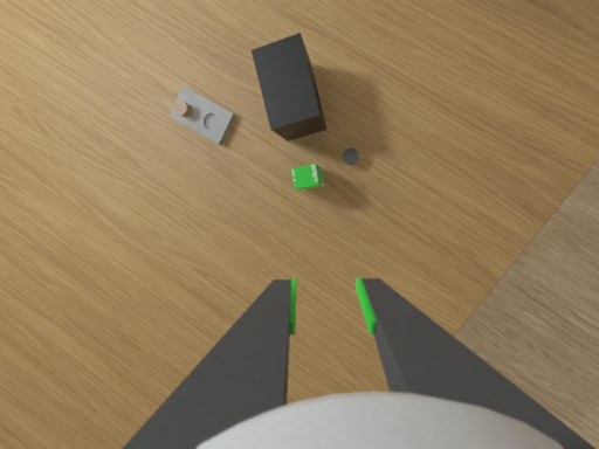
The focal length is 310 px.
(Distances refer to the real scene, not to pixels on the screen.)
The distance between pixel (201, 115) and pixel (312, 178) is 21 cm.
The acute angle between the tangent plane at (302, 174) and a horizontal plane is 0 degrees.
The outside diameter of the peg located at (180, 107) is 2 cm.
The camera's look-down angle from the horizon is 78 degrees.
